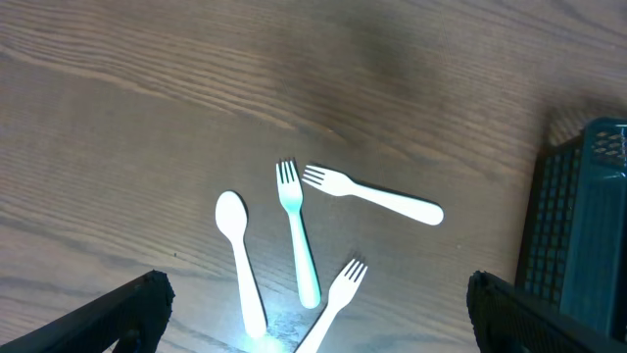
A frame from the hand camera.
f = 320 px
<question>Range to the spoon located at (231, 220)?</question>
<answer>35.5 cm</answer>
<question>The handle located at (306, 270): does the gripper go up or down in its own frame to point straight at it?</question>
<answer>down</answer>
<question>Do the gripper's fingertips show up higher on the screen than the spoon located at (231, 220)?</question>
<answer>no</answer>
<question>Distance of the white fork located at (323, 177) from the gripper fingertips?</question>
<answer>26.8 cm</answer>
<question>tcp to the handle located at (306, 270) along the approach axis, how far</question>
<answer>19.5 cm</answer>
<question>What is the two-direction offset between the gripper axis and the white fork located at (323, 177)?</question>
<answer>right 0.9 cm / down 8.8 cm</answer>
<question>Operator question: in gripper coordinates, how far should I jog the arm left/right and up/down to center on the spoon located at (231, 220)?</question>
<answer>left 9.4 cm / down 12.7 cm</answer>
